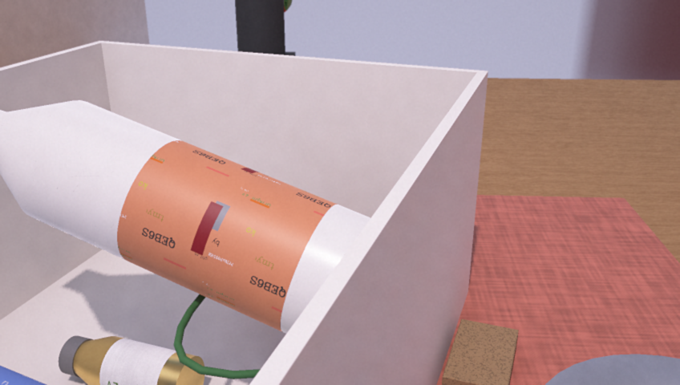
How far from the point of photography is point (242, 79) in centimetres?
64.3

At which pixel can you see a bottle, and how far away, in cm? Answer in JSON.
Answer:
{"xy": [125, 362], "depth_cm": 48.8}

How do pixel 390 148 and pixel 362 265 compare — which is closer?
pixel 362 265

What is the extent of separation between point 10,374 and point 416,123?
15.05 inches

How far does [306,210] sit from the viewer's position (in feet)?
1.318

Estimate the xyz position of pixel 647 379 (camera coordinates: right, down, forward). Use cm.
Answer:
(24.0, 14.6, 51.8)

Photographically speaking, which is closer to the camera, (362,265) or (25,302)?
(362,265)

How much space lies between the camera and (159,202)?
402mm

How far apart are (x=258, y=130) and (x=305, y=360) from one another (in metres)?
0.461

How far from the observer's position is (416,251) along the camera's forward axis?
373mm

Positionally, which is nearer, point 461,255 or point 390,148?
point 461,255

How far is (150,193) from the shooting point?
1.324ft

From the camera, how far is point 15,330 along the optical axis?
1.940 feet

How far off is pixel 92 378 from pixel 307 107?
300 millimetres

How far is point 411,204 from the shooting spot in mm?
343

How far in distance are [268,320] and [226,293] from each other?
0.030 m

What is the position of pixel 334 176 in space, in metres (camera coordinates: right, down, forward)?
(-0.005, -0.015, 0.649)

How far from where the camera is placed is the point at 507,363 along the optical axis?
0.522 metres
